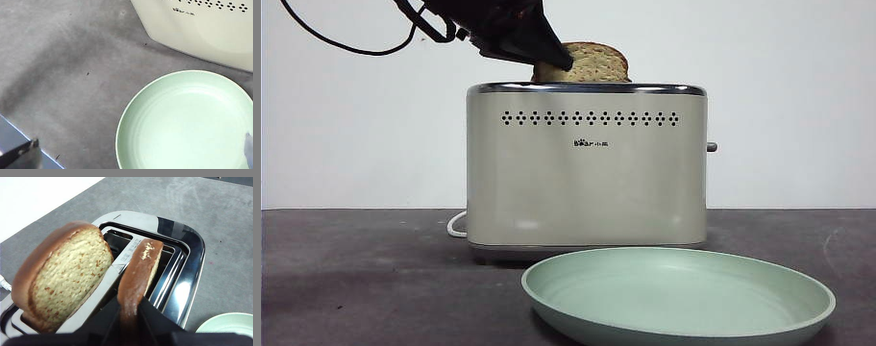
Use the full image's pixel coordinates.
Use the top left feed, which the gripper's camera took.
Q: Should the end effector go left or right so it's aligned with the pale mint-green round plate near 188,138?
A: Right
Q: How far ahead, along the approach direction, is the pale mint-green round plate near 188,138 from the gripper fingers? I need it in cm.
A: Roughly 25cm
